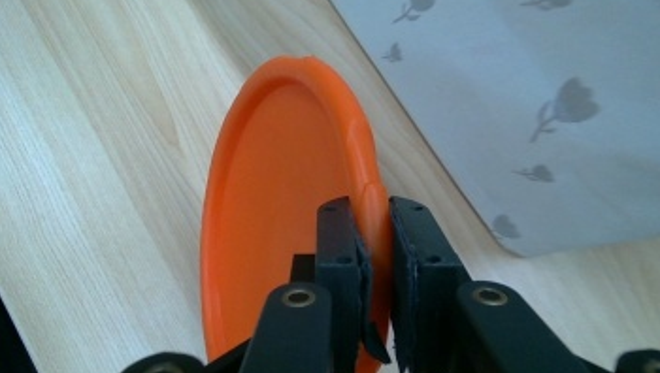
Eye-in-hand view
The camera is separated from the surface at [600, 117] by 0.159 m.
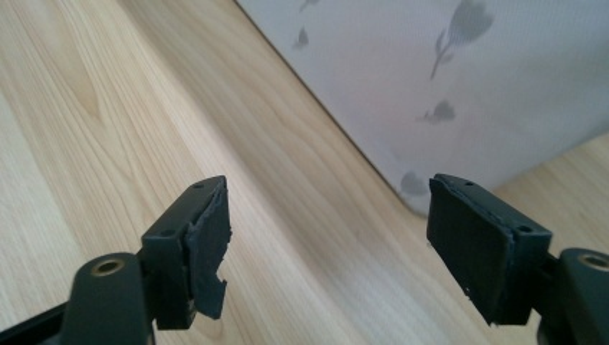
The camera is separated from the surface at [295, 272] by 0.185 m.
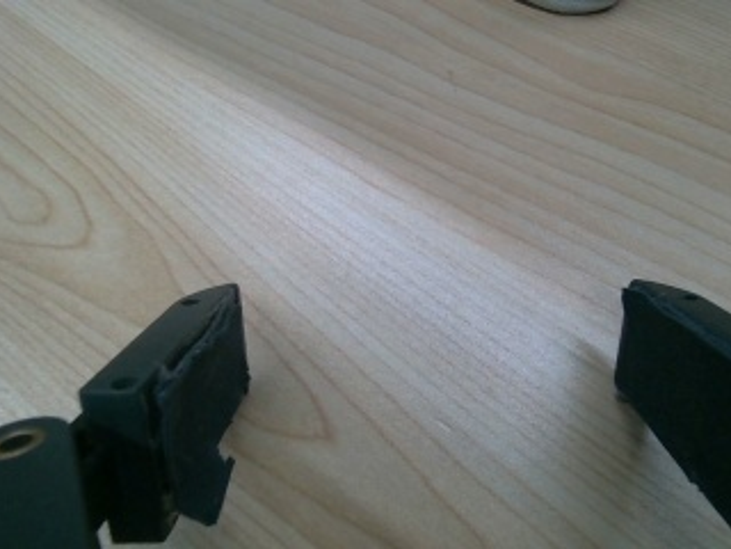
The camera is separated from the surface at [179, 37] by 0.157 m.
